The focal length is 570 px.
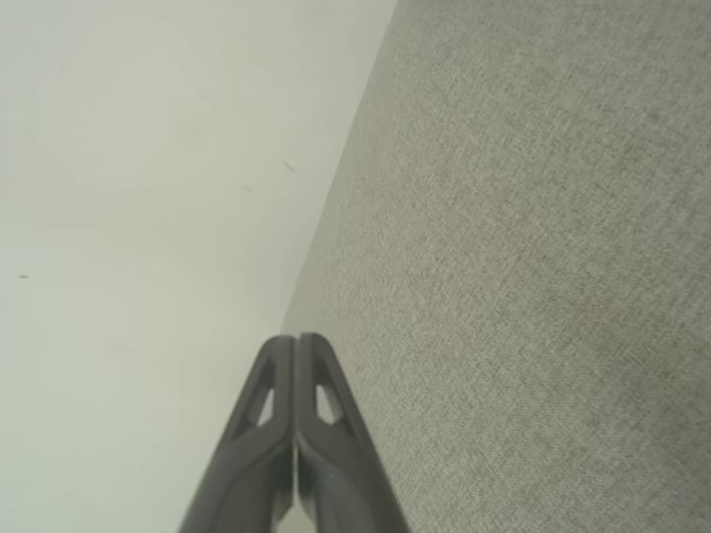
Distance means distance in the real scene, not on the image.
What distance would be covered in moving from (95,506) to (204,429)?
0.237 metres

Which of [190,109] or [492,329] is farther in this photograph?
[190,109]

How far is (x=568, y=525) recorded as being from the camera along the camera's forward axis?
6.72 inches

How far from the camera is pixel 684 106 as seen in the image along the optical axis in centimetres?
16.6

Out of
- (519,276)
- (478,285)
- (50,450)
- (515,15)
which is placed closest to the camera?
(519,276)

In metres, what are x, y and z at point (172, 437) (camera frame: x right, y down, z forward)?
(-0.256, 0.241, 0.774)

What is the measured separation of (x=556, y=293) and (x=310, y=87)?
421 mm

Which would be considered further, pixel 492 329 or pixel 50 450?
pixel 50 450

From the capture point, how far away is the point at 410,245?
0.983 ft

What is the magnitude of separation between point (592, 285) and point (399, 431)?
12.5 centimetres

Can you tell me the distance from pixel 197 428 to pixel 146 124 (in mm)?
427

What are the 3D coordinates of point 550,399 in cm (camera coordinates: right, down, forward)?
(6.3, 4.3, 18.8)

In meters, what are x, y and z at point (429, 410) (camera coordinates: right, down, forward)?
(0.033, 0.064, 0.251)

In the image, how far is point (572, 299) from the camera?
0.620 feet

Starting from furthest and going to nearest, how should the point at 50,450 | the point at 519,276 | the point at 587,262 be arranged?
1. the point at 50,450
2. the point at 519,276
3. the point at 587,262

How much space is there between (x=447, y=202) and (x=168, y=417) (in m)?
0.613

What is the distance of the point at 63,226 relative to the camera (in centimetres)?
58.8

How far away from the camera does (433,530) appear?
22.7 cm

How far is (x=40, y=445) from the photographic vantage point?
74.2cm

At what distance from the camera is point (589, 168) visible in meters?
0.195

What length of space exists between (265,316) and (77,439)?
330mm

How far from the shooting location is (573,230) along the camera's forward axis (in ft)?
0.641
